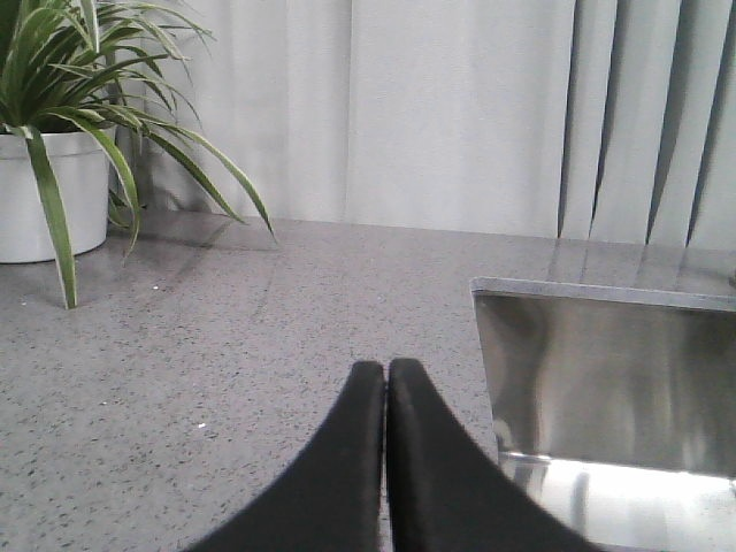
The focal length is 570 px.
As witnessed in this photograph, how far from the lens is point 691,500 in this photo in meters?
0.577

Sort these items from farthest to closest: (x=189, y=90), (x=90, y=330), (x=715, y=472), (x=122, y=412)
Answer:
(x=189, y=90) → (x=715, y=472) → (x=90, y=330) → (x=122, y=412)

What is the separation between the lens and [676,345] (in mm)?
579

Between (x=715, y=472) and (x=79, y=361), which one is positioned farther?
(x=715, y=472)

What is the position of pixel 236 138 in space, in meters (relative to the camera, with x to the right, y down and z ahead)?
(-0.160, -0.152, 0.772)

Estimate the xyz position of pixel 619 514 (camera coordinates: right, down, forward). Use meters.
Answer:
(0.255, 0.254, 0.551)

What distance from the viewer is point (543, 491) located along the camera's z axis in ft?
1.872

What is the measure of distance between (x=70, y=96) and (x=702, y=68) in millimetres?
689

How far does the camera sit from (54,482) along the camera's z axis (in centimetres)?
28.1

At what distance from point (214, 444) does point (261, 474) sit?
37 mm

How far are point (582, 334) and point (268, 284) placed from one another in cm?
32.3

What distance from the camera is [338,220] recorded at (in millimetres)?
772

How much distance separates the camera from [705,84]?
2.171 ft

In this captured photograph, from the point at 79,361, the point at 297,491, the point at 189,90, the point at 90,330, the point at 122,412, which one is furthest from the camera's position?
the point at 189,90

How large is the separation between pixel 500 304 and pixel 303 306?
216 millimetres

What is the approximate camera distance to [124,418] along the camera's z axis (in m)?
0.333

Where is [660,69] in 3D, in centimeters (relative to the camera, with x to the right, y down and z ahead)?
(35.5, -21.0, 66.4)

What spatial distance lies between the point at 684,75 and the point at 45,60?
0.682 m

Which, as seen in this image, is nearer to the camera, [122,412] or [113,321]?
[122,412]

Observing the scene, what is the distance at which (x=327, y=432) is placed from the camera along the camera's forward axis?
0.087 m

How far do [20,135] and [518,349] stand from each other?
506 mm

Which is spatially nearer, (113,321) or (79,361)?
(79,361)

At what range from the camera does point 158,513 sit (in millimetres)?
265
